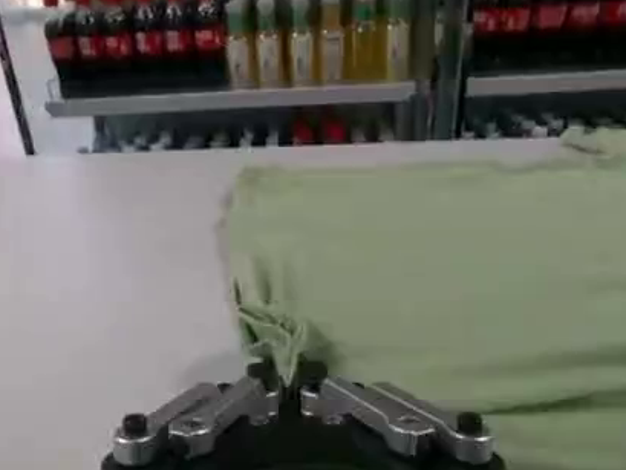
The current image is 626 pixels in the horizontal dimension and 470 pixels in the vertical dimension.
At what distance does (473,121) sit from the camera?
4.714 feet

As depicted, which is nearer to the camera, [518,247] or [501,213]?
[518,247]

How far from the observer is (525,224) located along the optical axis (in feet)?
1.240

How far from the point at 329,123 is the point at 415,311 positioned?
113.2 centimetres

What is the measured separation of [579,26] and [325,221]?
1099 mm

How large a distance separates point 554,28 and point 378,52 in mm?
388

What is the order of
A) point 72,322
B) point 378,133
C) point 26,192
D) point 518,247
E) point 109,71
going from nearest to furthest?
1. point 72,322
2. point 518,247
3. point 26,192
4. point 109,71
5. point 378,133

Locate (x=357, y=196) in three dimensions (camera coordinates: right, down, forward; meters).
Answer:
(0.034, -0.030, 0.413)

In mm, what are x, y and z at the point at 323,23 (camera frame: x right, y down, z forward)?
(21, -483, 1175)

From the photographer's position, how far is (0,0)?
1555 mm

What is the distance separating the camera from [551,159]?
1.588 feet

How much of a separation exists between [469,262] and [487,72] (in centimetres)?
101.3

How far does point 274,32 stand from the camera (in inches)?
46.18

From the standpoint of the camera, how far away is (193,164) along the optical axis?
0.495 meters

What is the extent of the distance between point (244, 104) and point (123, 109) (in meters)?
0.296

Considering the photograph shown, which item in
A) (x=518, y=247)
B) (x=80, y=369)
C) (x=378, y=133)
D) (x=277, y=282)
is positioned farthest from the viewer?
(x=378, y=133)

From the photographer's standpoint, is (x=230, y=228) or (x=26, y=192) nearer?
(x=230, y=228)

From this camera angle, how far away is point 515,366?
0.233 metres

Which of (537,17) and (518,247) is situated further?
(537,17)

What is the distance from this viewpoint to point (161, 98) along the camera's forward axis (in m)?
1.179

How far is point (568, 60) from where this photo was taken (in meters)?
1.244

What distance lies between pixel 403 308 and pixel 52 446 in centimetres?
18.9

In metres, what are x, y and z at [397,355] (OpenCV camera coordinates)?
(0.038, 0.056, 0.237)
